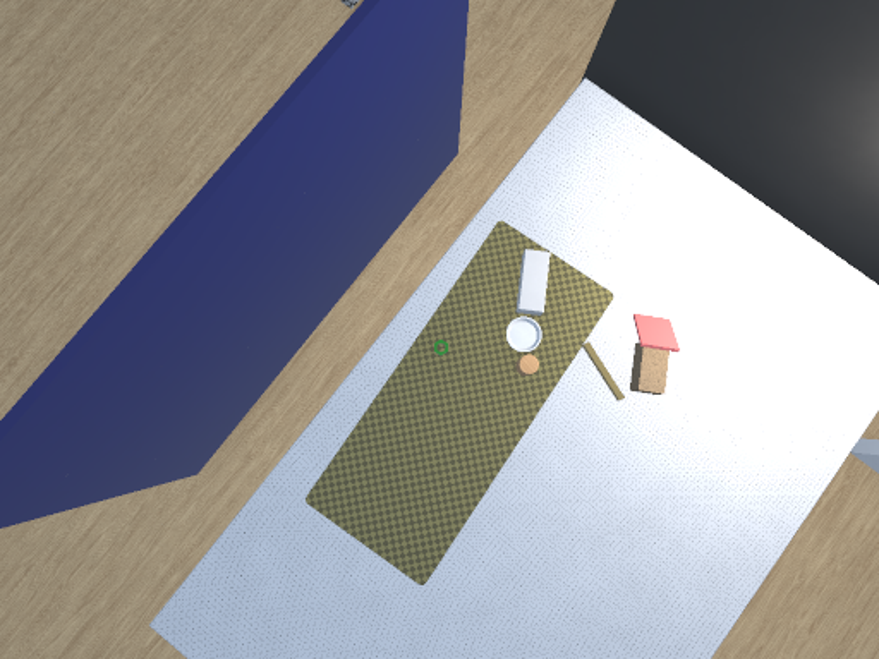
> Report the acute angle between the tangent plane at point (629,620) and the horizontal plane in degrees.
0
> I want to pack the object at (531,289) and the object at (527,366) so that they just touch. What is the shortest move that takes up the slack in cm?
8.1
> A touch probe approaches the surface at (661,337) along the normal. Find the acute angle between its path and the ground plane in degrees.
46
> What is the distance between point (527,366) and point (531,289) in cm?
14.3
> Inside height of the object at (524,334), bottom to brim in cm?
0.9
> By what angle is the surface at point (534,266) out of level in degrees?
0
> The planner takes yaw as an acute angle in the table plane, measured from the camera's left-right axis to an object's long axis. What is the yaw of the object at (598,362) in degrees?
59
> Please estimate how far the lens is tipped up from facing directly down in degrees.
8
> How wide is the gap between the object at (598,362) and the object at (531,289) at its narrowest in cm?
9.5
